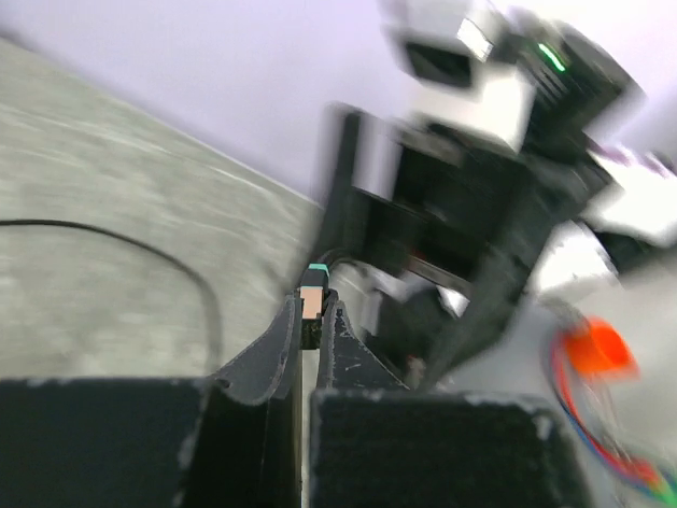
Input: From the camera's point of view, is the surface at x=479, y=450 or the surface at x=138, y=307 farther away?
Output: the surface at x=138, y=307
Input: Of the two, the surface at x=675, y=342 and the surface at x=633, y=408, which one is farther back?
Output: the surface at x=633, y=408
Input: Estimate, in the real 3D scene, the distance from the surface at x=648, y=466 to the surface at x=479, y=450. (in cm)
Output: about 100.4 cm
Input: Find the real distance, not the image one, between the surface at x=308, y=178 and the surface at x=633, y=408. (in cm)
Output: about 119.9 cm
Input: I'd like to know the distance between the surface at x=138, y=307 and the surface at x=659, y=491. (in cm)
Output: about 91.9 cm
